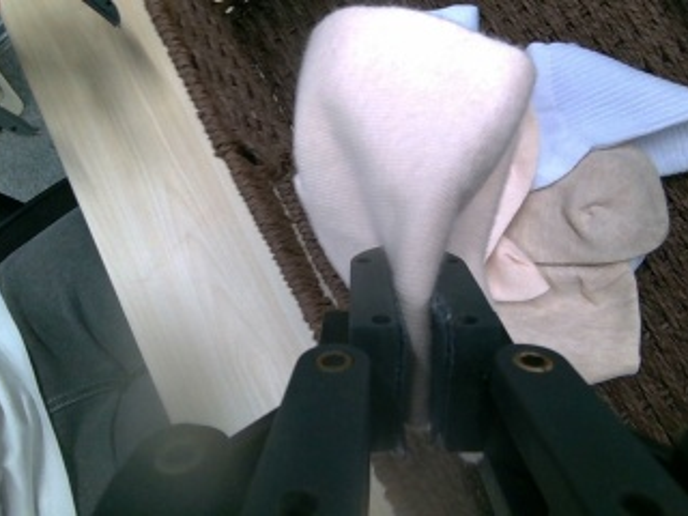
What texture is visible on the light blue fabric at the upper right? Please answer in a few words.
Fine ribbed lines.
Point [345, 467] — depth? A rough figure will do.
0.05 metres
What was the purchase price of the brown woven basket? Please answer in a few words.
The photo cannot show that.
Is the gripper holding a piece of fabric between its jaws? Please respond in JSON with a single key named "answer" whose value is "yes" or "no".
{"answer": "yes"}
